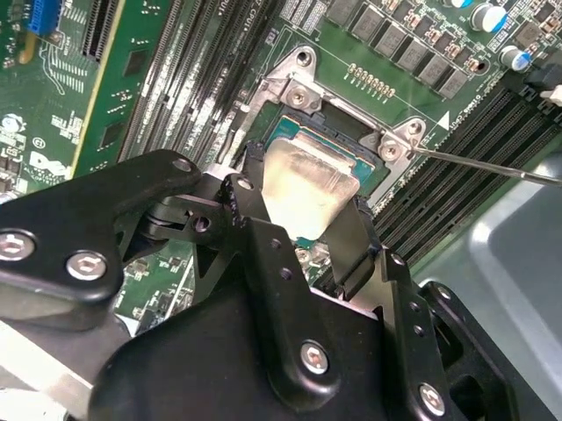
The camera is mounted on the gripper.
- What's the distance to the cpu at (303,175) from the camera position in millimeters? No need to be exact. Tell me briefly.
- Looks like 143 mm.
- In the actual world, the surface at (529,272) is how far from the cpu at (303,175) in millimeters? No need to be exact. Tell me briefly.
- 106 mm
- Does the surface at (48,193) or the surface at (529,272) sit farther from the camera? Tell me briefly.
- The farther one is the surface at (529,272).
- Which of the surface at (226,201) and the surface at (94,228) is at the front, depth-wise? Tell me briefly.
- The surface at (94,228) is nearer the lens.
- Okay, the surface at (134,68) versus the surface at (310,259): which one's closer to the camera? Tell me briefly.
- the surface at (134,68)
- How far off is the surface at (351,132) from whoever took this picture in millimeters? No need to be exact. Tell me briefly.
- The camera is 148 mm from the surface at (351,132).
- Distance, the surface at (310,259) to the surface at (48,193) in millimeters? No need to be exact. Tell me briefly.
- Best guess: 136 mm.
- Not the pixel distance, the real one: how far is the surface at (94,228) from the surface at (226,201) in millimeters? No need to be exact. Tell me briefly.
- The distance is about 44 mm.
